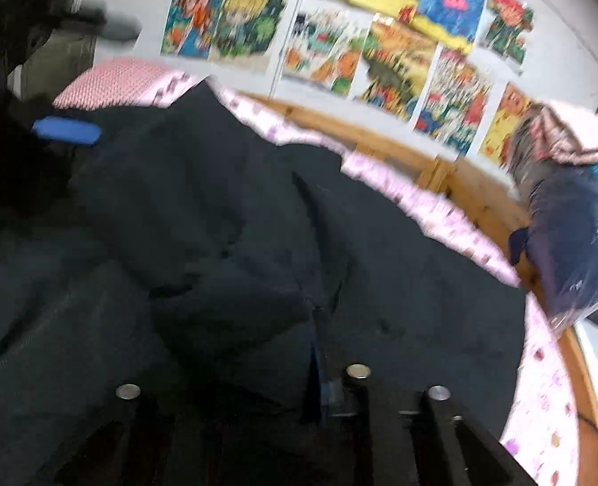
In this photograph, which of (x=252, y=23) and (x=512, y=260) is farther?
(x=252, y=23)

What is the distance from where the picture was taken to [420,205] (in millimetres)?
483

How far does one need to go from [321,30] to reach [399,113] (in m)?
0.414

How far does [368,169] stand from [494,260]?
295 mm

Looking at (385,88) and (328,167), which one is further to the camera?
(385,88)

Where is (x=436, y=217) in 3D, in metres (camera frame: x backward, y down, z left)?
(-0.460, -0.047, -0.253)

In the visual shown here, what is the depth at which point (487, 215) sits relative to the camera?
63.1 cm

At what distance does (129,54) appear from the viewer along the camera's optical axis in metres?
0.827

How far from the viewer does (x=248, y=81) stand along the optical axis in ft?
2.927

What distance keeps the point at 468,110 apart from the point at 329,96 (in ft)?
1.811

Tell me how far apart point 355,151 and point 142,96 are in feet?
2.475

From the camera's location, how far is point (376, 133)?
92.7 centimetres

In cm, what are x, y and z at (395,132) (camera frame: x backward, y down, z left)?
(-93.4, -41.7, -36.8)

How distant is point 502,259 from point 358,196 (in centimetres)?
34.5

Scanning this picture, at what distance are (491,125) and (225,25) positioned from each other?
109.6 centimetres

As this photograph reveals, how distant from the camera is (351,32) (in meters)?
0.742

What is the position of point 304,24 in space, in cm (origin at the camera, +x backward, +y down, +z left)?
(-74.4, -77.2, -3.8)

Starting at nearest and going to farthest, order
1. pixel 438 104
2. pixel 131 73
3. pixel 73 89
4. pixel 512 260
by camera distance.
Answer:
pixel 73 89
pixel 131 73
pixel 512 260
pixel 438 104

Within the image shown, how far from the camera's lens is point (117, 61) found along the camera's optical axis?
378 mm

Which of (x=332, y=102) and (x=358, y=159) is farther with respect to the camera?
(x=332, y=102)

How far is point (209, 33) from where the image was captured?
2.567ft

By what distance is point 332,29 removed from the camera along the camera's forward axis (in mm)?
743

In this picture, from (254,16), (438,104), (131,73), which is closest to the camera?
(131,73)
